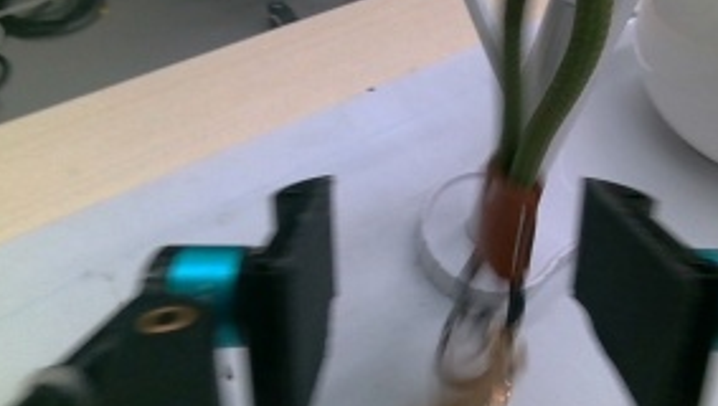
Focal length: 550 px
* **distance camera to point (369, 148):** 25.7cm.
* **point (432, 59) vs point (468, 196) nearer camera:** Point (468, 196).
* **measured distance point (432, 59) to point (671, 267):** 25.5cm.
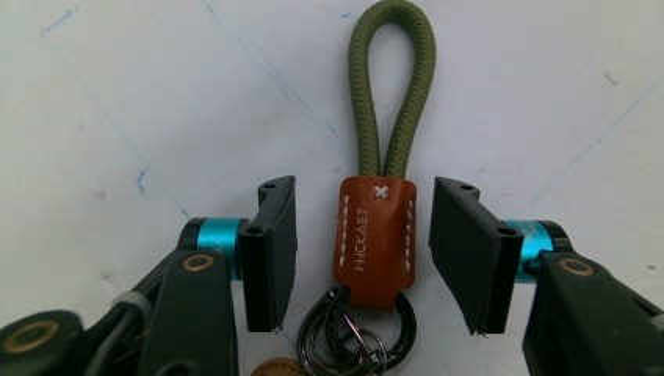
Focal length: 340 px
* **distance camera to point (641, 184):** 11.2cm.
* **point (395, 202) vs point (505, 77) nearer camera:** Point (395, 202).
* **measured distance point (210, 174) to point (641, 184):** 14.3cm.
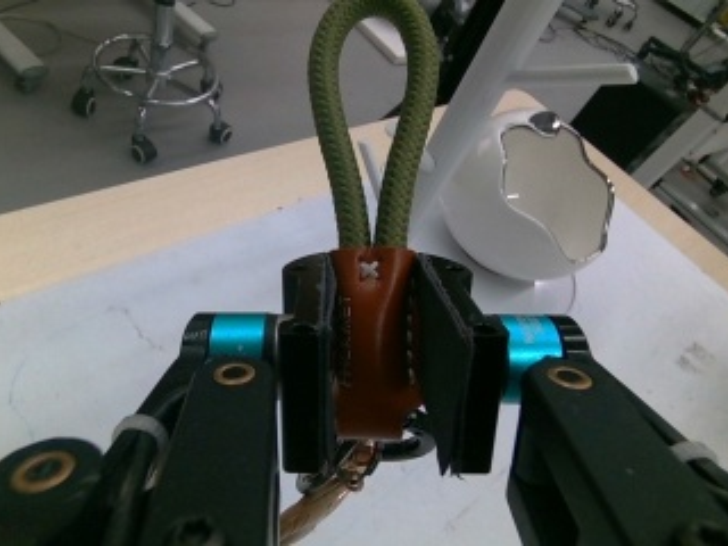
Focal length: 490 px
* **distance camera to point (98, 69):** 121.2cm.
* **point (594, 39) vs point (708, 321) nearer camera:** Point (708, 321).
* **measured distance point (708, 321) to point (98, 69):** 136.7cm.
